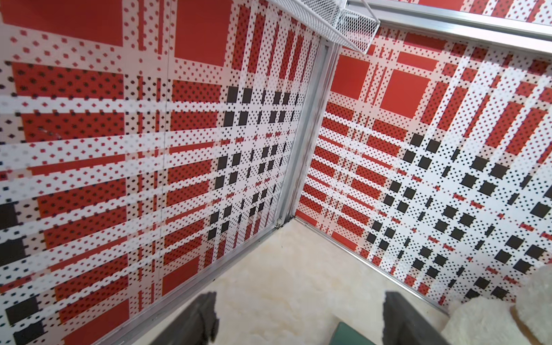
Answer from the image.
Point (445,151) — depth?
0.405 meters
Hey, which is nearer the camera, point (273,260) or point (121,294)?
Point (121,294)
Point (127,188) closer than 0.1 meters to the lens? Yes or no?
No
